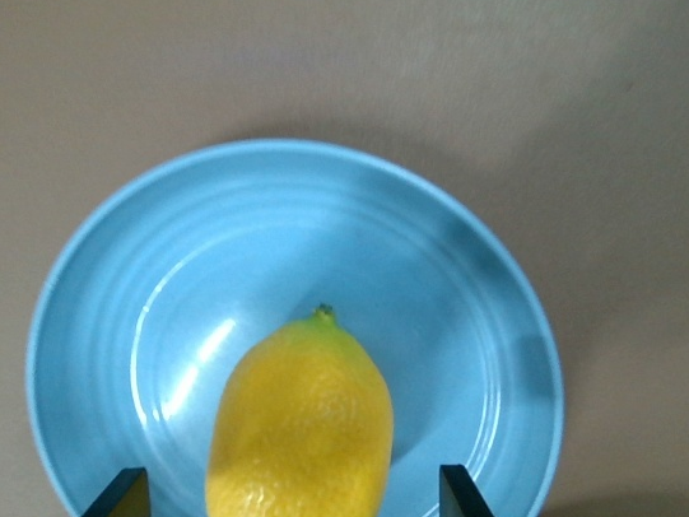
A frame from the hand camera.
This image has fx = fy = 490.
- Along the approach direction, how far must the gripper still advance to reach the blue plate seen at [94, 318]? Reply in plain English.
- About 0.029 m.
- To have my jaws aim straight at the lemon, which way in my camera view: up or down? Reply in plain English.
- Looks like up.
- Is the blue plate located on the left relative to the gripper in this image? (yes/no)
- Yes.
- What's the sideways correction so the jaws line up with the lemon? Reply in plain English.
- Estimate: 0.003 m right.
